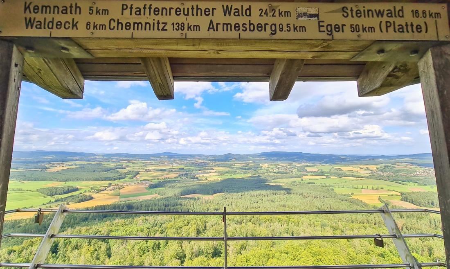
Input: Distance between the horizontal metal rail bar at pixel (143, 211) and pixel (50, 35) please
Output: Best guess: 734 millimeters.
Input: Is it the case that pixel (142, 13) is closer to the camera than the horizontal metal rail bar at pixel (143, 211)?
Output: yes
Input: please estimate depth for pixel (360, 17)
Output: Pixel (360, 17) sits about 648 millimeters away.
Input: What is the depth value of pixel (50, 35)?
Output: The depth is 619 millimeters.
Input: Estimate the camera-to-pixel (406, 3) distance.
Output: 659 millimeters, roughly.
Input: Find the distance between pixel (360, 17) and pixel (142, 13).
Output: It's about 641 millimeters.
